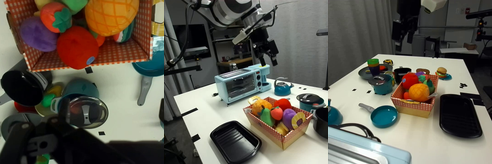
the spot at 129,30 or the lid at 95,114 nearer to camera the spot at 129,30
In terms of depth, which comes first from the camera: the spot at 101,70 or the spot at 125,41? the spot at 125,41
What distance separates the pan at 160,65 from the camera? 42.9 cm
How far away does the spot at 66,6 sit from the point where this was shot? 28.2 cm
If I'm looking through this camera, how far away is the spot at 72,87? 44.6 cm
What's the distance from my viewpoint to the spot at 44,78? 39.8 cm
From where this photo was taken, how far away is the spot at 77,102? 41.4 cm
